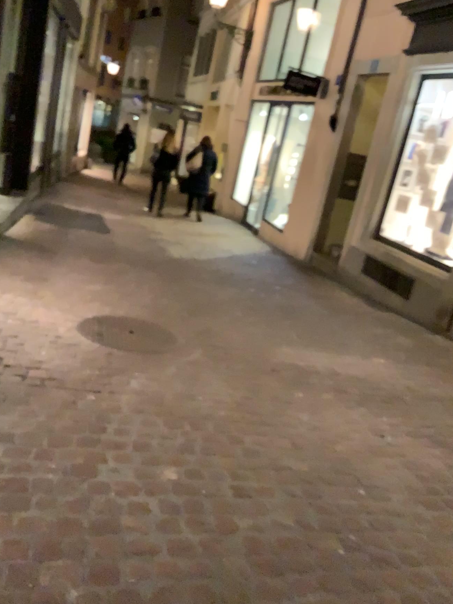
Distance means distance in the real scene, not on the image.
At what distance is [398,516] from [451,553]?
0.22 metres

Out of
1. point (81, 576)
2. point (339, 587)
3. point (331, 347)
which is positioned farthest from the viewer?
point (331, 347)

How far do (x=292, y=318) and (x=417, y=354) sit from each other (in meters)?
1.08

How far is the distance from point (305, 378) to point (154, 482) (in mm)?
1652

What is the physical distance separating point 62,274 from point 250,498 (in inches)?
120

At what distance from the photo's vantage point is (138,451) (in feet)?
7.56

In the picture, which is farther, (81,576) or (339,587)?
(339,587)

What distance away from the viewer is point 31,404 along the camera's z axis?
8.15 feet

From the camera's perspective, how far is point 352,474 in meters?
2.48

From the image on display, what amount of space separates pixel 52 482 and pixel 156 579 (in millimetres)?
550

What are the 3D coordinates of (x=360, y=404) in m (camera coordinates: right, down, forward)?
(0.79, 0.61, 3.32)

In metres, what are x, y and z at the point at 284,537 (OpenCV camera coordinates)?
(0.20, 0.82, 1.97)

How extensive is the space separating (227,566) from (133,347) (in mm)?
1852

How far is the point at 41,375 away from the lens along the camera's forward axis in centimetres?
279

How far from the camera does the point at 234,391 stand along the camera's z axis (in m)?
3.13

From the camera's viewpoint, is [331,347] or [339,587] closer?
[339,587]

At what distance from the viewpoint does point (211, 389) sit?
3.09 m

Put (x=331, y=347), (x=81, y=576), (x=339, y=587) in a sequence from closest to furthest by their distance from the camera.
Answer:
(x=81, y=576) → (x=339, y=587) → (x=331, y=347)

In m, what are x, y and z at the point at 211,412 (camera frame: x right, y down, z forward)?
(-0.08, 0.55, 2.80)

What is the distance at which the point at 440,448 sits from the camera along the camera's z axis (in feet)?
9.60

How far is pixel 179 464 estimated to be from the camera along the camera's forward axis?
228 centimetres

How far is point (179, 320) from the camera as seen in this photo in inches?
164
